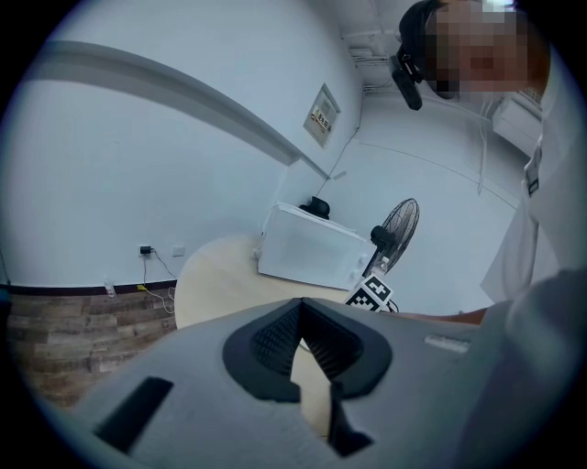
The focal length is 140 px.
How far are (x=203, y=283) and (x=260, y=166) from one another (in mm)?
1087

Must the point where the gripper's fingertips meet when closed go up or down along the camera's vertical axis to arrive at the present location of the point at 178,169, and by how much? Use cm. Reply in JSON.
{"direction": "up", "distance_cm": 46.1}

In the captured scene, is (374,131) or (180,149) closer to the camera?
(180,149)

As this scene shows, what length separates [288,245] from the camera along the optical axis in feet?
1.566

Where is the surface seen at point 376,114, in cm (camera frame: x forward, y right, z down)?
(145.3, 115.2, -170.5)

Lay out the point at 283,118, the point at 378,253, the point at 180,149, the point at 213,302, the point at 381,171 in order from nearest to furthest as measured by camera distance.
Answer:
the point at 213,302, the point at 180,149, the point at 283,118, the point at 378,253, the point at 381,171

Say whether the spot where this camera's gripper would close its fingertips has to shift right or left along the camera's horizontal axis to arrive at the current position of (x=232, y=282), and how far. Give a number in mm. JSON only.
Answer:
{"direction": "left", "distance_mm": 209}

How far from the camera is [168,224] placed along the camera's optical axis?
770mm

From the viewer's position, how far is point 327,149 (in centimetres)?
148.3

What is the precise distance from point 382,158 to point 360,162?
0.287 metres

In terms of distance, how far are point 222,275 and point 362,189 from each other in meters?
1.752

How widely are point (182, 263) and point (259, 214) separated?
83.4 centimetres

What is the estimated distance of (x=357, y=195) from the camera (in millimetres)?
1643

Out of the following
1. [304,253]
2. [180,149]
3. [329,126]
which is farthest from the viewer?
[329,126]

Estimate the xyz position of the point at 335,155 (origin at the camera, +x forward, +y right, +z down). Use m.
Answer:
(1.640, 0.512, -1.013)

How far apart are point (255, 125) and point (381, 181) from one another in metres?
1.491

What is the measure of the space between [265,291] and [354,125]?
2322 millimetres

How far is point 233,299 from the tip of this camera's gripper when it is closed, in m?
0.325

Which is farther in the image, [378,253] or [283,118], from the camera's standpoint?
[378,253]

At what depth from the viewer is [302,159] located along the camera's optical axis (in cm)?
134.6

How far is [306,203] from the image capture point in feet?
5.677

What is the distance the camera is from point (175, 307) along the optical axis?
233mm

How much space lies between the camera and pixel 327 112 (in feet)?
4.006

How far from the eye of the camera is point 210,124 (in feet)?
2.267

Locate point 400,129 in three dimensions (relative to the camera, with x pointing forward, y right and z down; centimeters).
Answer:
(130.3, 136.4, -135.2)

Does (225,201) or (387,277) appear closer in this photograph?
(225,201)

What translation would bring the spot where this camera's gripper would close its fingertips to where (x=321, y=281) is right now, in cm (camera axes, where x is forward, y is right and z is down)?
(44.9, 9.9, 15.4)
